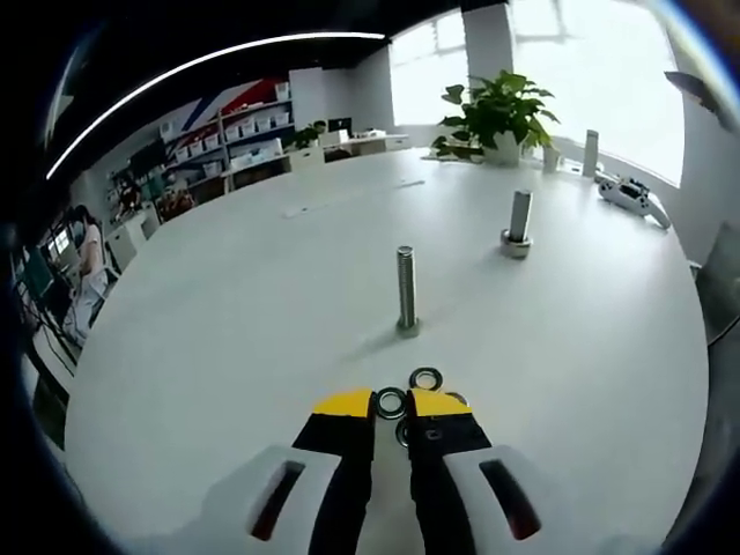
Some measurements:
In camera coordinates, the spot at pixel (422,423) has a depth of 77 millimeters.
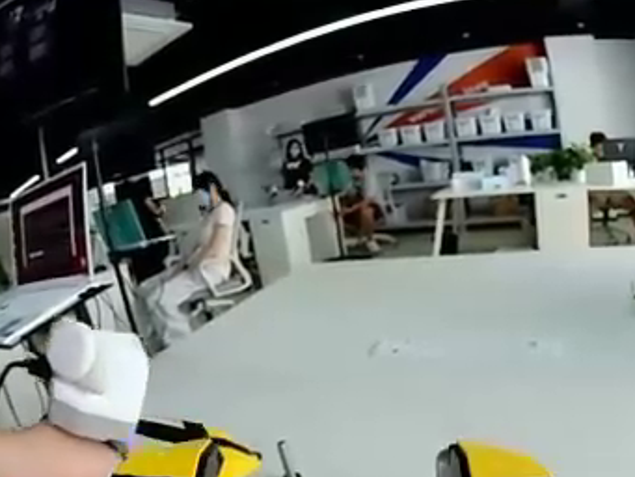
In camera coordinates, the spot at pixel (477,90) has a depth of 4199 millimeters.
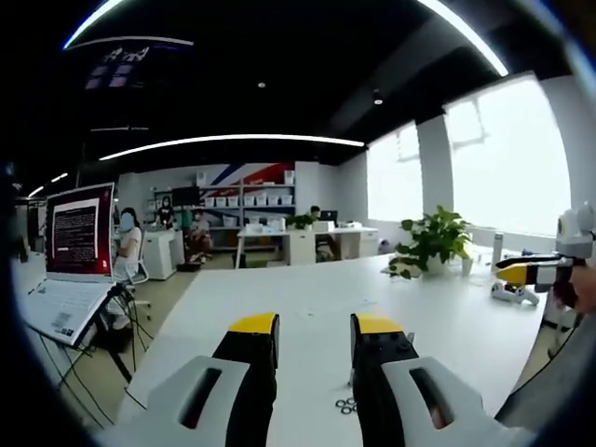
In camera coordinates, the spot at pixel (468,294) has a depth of 573 millimeters.
